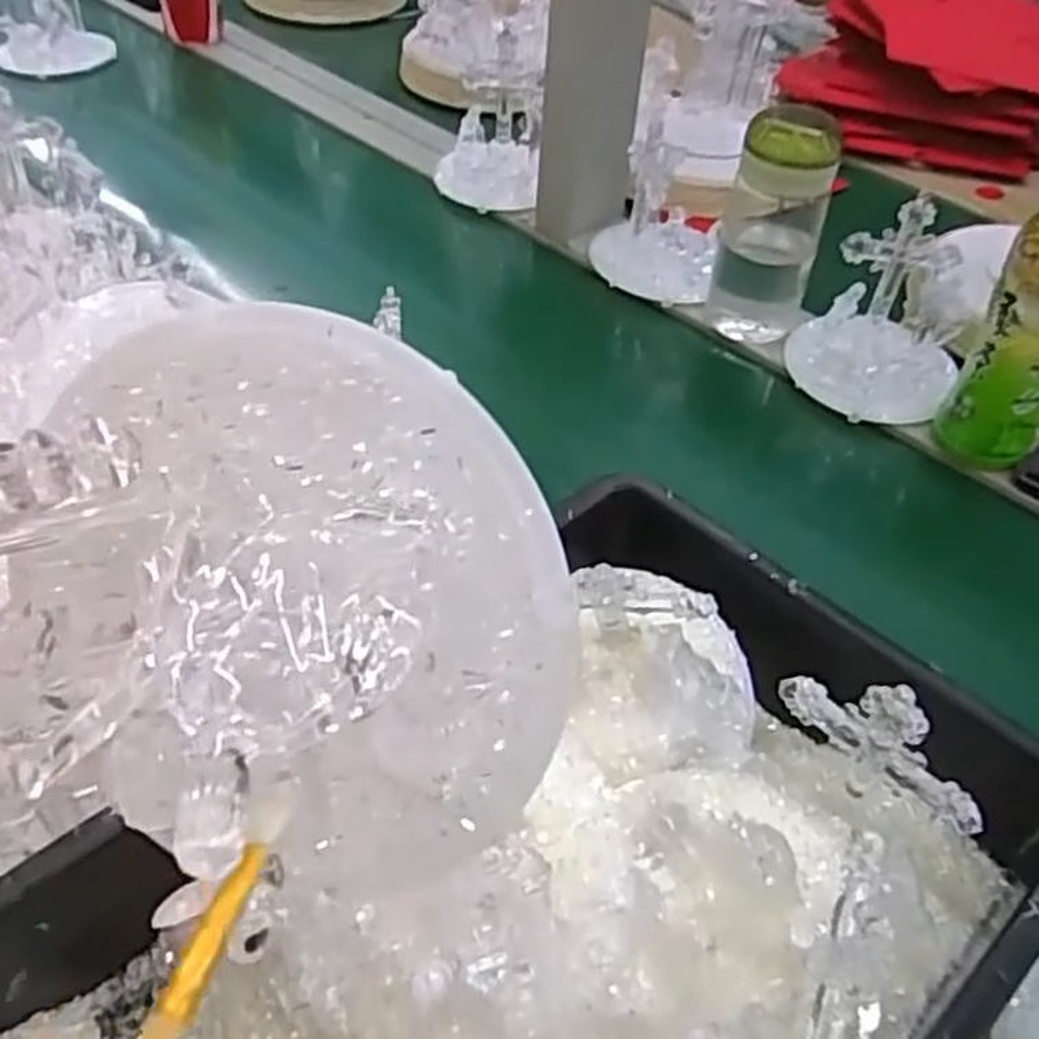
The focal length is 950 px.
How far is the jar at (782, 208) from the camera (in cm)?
74.5
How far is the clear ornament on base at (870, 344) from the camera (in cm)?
70.8
